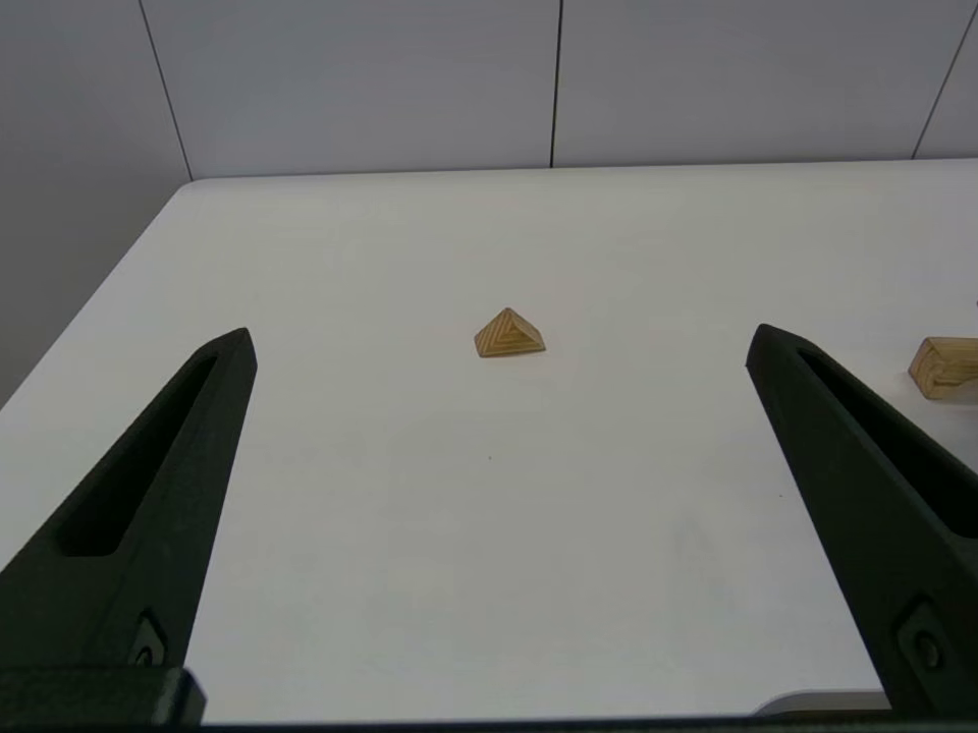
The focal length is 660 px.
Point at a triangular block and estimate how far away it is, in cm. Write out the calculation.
Pixel: (509, 337)
Opposite edges: (476, 335), (534, 328)
Span in the image = √((534 - 476)² + (335 - 328)²) = 58 px
Actual span ≈ 4.2 cm
Depth = focal length · actual span / span in the image = 660 · 4.2 / 58 = 47.8 cm
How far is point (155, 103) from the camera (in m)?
0.672
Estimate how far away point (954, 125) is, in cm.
69.0
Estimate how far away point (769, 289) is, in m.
0.521
